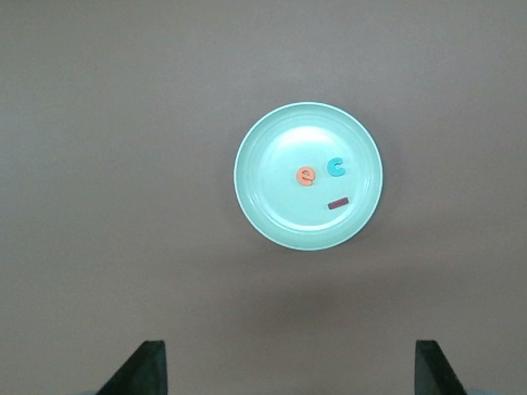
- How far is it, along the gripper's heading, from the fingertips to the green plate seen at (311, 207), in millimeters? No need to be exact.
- 417 mm
